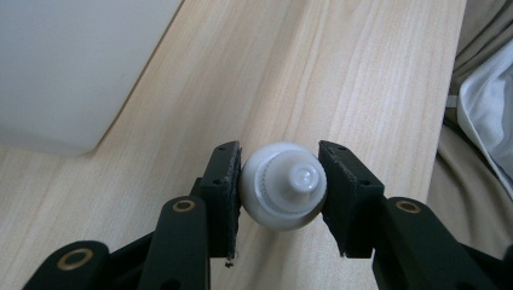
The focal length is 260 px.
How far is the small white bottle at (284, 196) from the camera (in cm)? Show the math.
Physical size ≈ 2.9 cm
Opposite edges: (284, 143), (284, 230)
Size in pixels = 230 - 143 = 87 px
Depth = focal length × physical size / size in pixels = 260 × 2.9 / 87 = 8.7 cm
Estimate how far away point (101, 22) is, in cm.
10.1
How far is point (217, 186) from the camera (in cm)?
7.5
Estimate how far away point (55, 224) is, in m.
0.132
